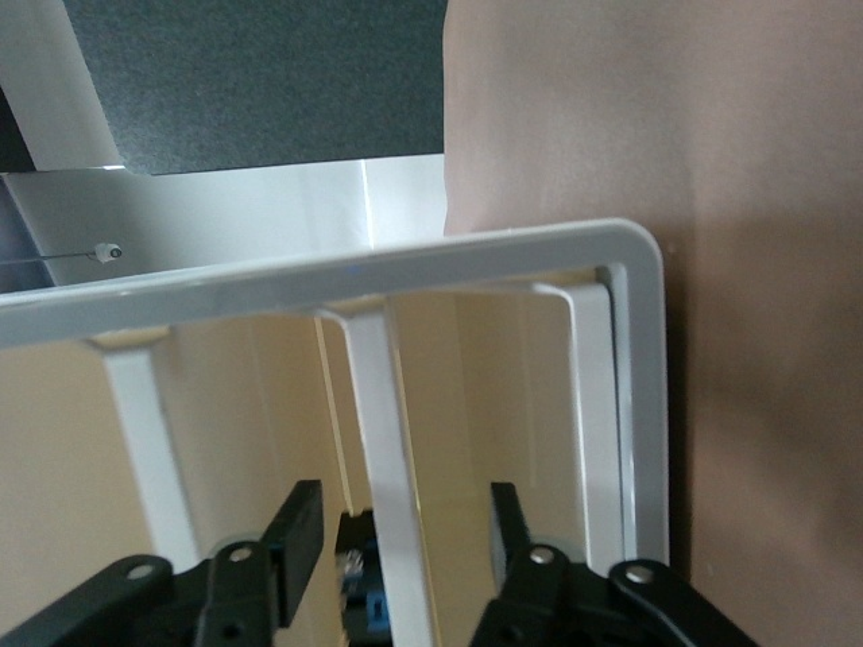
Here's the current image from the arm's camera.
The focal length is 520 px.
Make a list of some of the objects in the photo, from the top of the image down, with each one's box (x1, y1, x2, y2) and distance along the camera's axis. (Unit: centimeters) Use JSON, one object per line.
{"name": "brown cardboard box", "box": [445, 0, 863, 646], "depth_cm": 12.9}
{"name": "gray plastic frame", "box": [0, 220, 669, 562], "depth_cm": 15.1}

